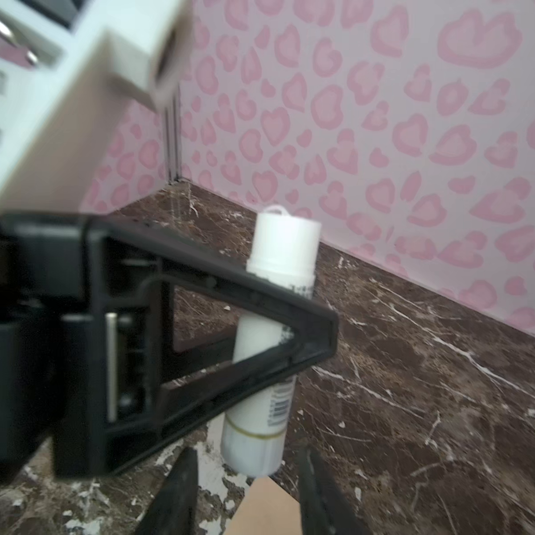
### To make 'the marble at x=215, y=482 is ___ the camera than the white glue stick at x=285, y=245' false, which would you put in the blank, closer to or farther from?
closer to

### Is it false that the marble at x=215, y=482 is closer to the camera than the white glue stick at x=285, y=245?
yes

